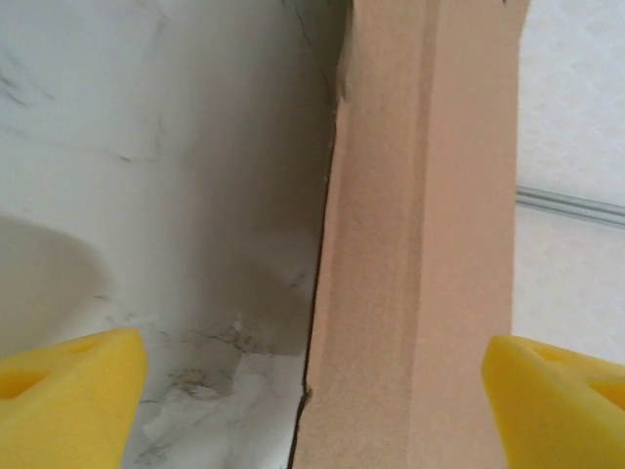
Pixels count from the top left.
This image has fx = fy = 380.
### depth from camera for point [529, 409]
7.6 cm.

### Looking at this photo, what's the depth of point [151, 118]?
10.0 cm.

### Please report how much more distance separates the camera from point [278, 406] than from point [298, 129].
6.5 cm.

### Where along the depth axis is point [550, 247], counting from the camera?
81.5 cm.

